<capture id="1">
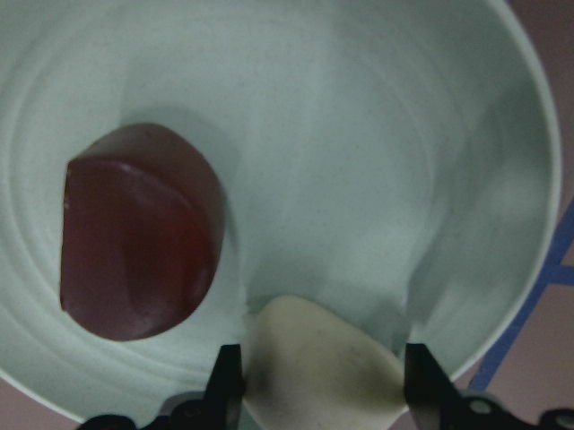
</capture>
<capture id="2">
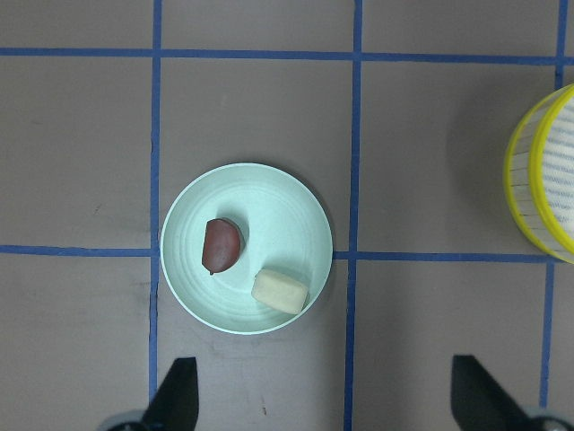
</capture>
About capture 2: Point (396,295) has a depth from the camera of 51 cm.
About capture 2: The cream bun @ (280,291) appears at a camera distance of 46 cm.
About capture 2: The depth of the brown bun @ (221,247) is 47 cm.
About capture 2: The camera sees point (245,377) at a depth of 51 cm.
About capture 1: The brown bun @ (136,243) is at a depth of 11 cm.
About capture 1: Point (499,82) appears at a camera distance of 11 cm.
